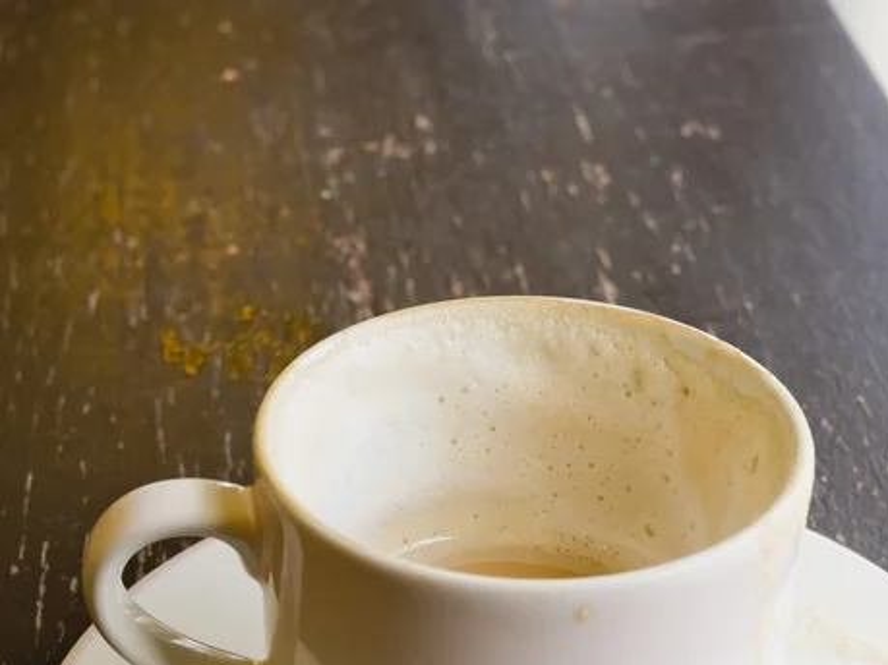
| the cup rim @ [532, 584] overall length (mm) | 79 |
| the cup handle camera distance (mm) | 345 |
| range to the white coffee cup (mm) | 306 |
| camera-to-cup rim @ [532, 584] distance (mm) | 300 |
